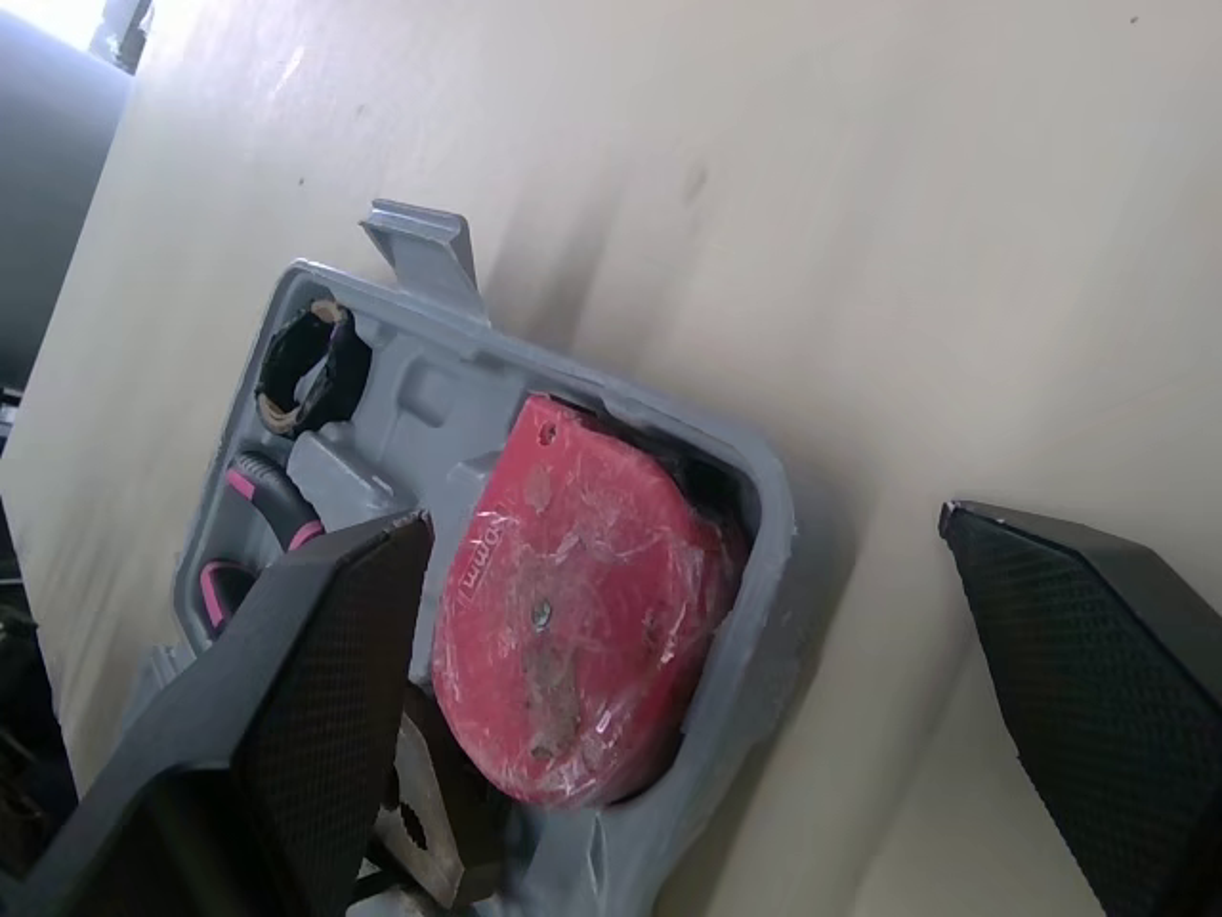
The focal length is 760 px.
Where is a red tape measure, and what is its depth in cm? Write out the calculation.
Location: (573, 652)
Edge pixels: (507, 793), (644, 451)
Span in pixels = sqrt((644 - 507)^2 + (793 - 451)^2) = 368 px
Physical span: about 5.6 cm
Distance = focal length * physical span / span in pixels = 760 * 5.6 / 368 = 11.6 cm
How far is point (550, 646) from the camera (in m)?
0.116
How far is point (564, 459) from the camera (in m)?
0.123
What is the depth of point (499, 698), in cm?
12.1
